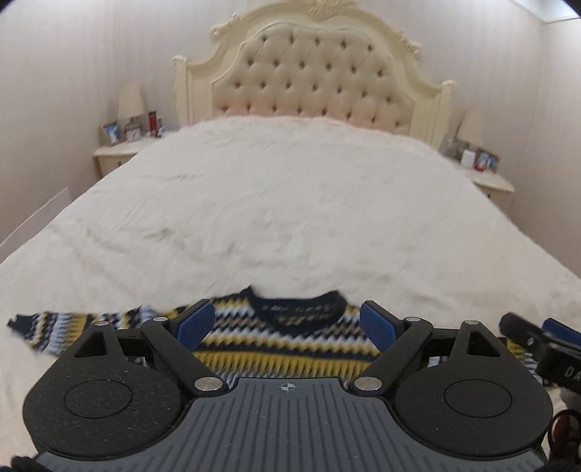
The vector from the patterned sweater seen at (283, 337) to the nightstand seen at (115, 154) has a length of 56.8in.
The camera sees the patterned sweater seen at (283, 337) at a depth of 16.3in.
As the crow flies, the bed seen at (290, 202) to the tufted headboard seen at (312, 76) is 34.4in.
